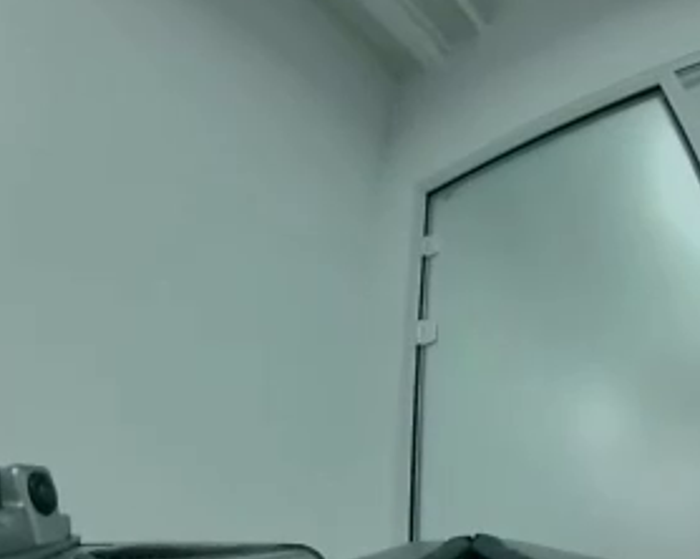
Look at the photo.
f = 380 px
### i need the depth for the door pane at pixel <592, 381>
Close to 681 mm.

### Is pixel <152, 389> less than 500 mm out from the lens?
No

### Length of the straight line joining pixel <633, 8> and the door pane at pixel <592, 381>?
I'd say 1429 mm.

